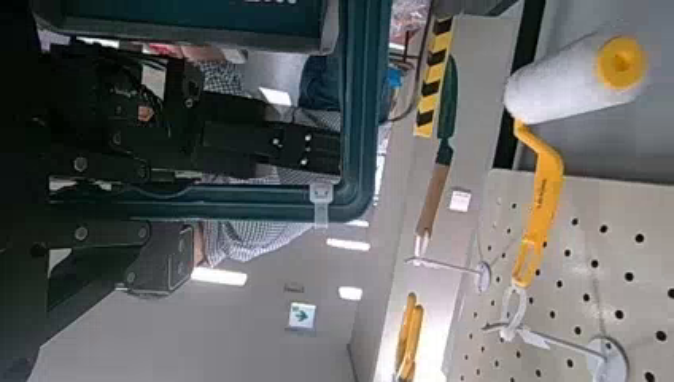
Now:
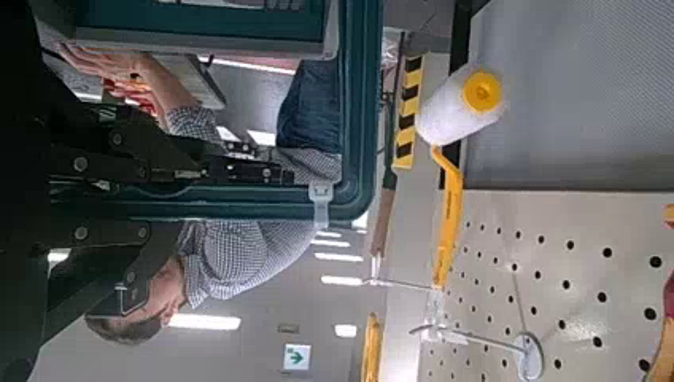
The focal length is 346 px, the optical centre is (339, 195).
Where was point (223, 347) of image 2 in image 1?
[230, 301]
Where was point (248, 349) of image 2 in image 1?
[254, 304]
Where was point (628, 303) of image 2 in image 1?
out of view
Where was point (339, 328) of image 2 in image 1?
[343, 290]
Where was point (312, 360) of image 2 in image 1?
[316, 319]
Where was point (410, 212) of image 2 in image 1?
[426, 183]
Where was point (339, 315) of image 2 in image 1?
[343, 278]
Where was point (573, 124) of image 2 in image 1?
out of view
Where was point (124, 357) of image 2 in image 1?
[136, 304]
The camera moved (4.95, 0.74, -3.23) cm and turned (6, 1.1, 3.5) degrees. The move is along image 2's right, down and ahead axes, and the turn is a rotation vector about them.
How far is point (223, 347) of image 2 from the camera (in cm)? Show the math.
In image 1: (230, 301)
Lens distortion: small
Without the rotation = (230, 301) rotated by (-6, -1.1, -3.5) degrees = (226, 350)
Parallax in x = 226 - 223 = 3 px, too small to triangulate
Depth ~ 336.3 cm
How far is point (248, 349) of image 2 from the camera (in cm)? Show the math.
In image 1: (254, 304)
Lens distortion: small
Without the rotation = (254, 304) rotated by (-6, -1.1, -3.5) degrees = (252, 352)
Parallax in x = 252 - 248 = 4 px, too small to triangulate
Depth ~ 335.2 cm
